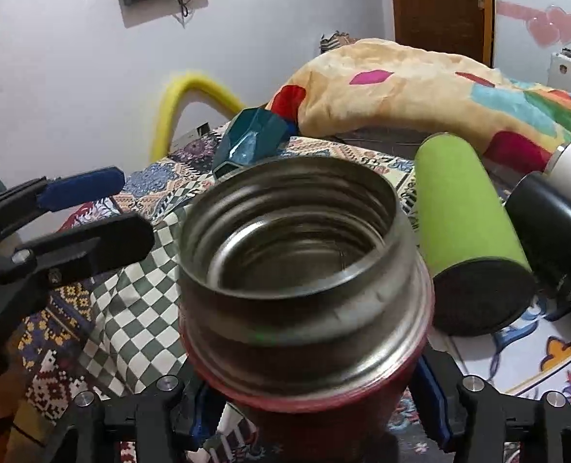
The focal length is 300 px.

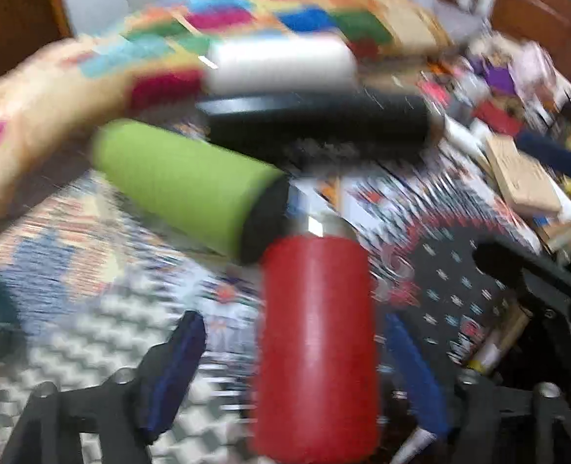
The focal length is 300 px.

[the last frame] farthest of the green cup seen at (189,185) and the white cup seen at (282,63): the white cup
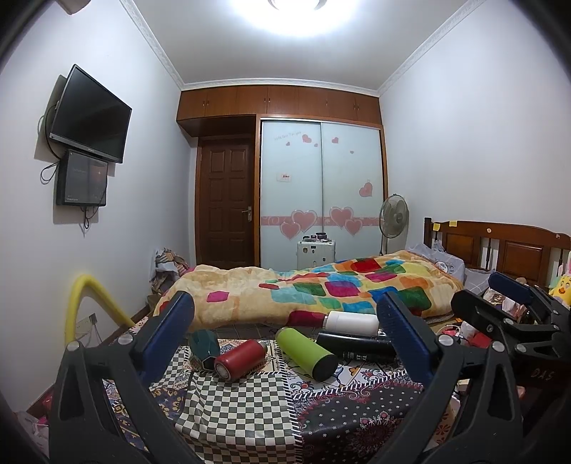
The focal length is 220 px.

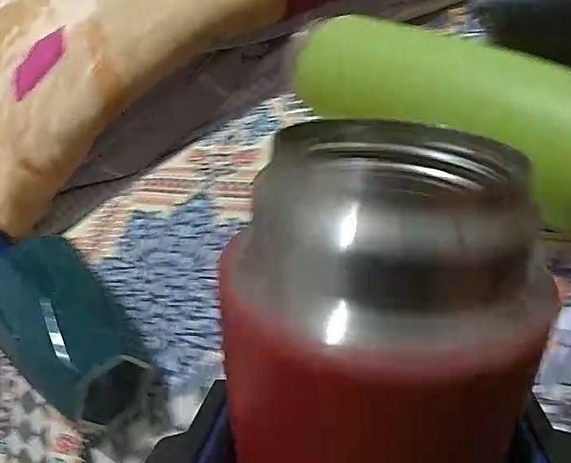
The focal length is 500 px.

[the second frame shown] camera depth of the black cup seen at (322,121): 0.2 metres
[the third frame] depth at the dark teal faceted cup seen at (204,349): 0.4 metres
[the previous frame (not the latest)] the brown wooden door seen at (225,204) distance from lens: 2.9 metres
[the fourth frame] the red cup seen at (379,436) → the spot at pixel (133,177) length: 0.5 metres
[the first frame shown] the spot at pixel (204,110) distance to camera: 1.3 metres
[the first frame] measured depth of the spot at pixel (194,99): 1.2 metres
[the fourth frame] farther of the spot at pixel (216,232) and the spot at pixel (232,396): the spot at pixel (216,232)
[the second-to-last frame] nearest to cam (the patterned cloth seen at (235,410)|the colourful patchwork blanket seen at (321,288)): the patterned cloth
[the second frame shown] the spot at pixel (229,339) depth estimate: 0.2 metres
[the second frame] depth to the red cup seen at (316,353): 0.1 metres
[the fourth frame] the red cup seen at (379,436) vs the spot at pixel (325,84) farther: the spot at pixel (325,84)
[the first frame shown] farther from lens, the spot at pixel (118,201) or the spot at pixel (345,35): the spot at pixel (345,35)
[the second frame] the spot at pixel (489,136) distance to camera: 0.4 metres
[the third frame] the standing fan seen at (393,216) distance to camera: 1.9 metres
